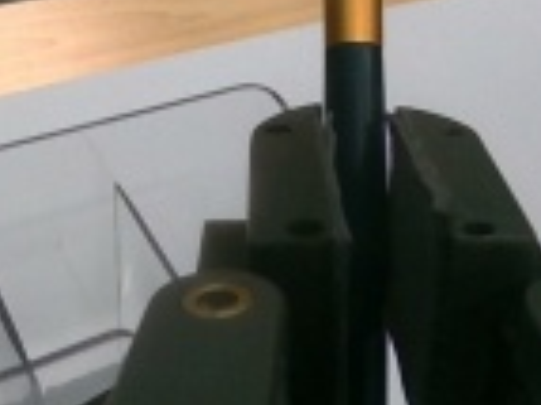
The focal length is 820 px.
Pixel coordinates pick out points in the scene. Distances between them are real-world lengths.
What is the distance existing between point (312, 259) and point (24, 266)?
0.15 meters

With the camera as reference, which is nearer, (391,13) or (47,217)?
(47,217)

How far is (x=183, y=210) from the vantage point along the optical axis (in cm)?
23.9

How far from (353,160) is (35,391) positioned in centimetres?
8.5

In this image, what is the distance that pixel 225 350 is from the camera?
7.2 centimetres

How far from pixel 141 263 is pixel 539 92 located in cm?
27.1

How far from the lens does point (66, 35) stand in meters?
0.44

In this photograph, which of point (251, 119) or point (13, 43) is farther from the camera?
point (13, 43)

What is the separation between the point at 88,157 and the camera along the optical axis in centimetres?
20.8

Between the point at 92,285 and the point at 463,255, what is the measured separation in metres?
0.18

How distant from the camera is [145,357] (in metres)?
0.07

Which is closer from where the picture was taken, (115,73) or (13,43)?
(115,73)

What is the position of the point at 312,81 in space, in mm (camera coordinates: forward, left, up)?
(403, -21, 58)

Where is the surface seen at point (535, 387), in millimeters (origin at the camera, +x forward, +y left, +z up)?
(74, -24, -17)

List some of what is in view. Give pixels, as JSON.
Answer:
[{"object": "thin stick", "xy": [357, 372]}]

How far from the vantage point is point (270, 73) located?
1.316ft

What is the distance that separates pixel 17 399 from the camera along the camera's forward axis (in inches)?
6.04

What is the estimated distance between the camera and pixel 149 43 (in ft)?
1.45
